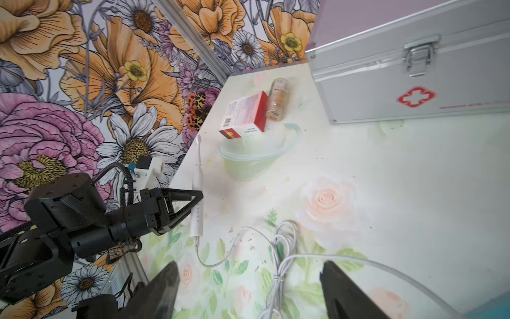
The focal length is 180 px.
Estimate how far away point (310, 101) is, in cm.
43.2
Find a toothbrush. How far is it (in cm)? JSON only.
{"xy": [197, 209], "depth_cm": 36.1}
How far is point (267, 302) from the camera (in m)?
0.309
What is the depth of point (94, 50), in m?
0.499
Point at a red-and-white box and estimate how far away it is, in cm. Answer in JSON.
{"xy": [243, 122], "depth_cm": 47.8}
